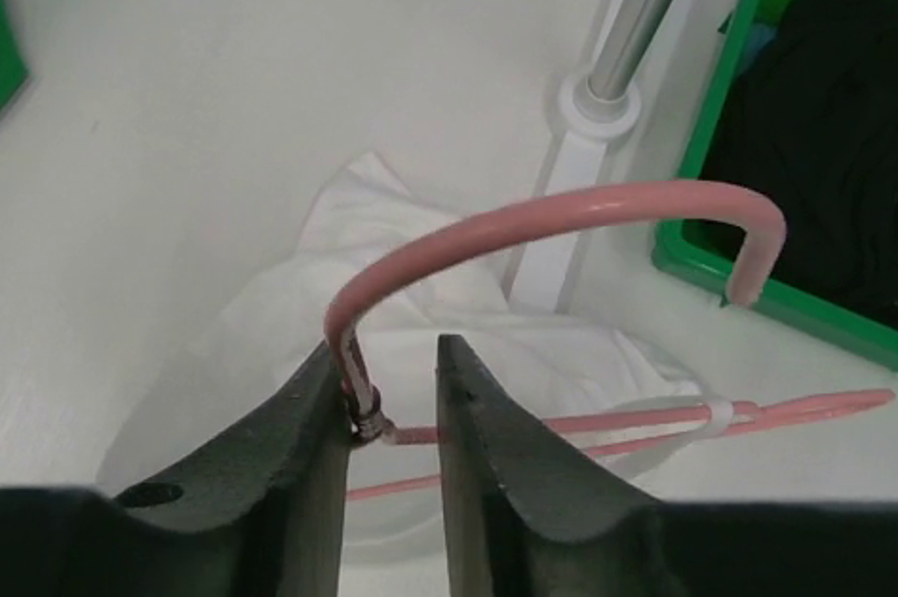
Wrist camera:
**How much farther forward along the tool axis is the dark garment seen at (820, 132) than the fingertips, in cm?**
23.8 cm

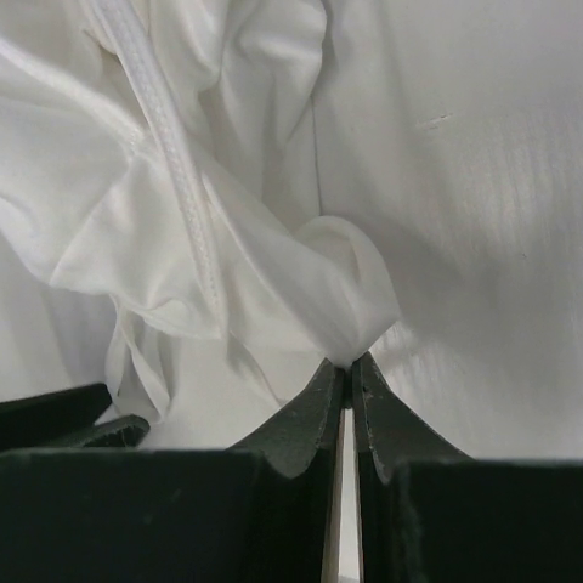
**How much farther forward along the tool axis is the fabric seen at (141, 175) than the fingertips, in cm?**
6.8 cm

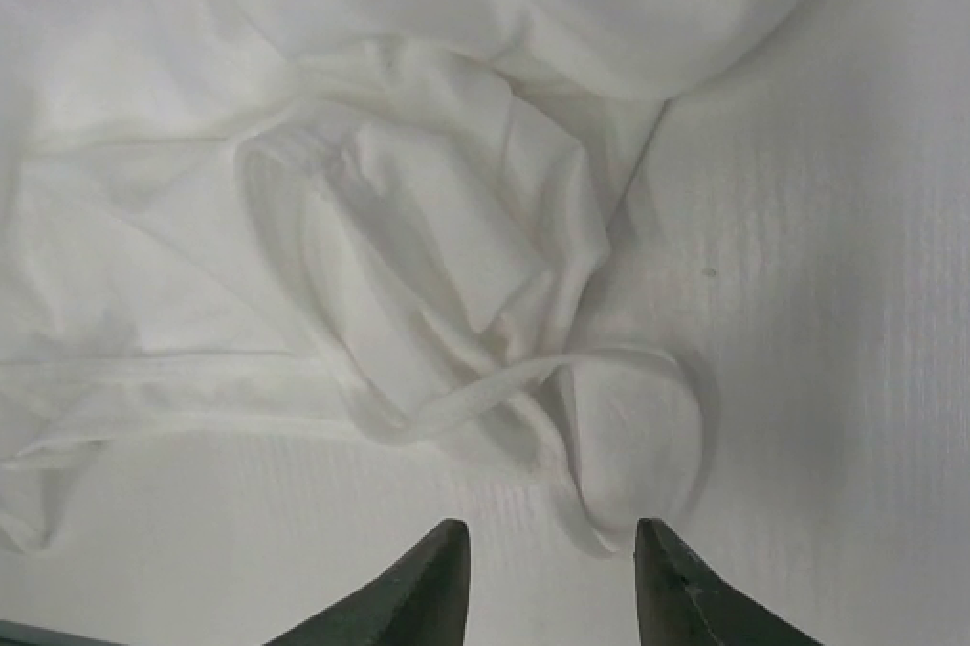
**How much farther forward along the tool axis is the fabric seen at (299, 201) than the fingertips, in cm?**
7.4 cm

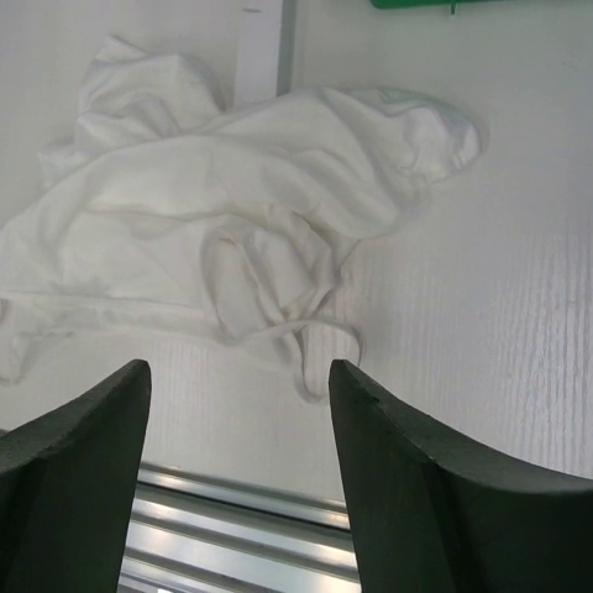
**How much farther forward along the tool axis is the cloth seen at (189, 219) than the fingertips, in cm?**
17.0 cm

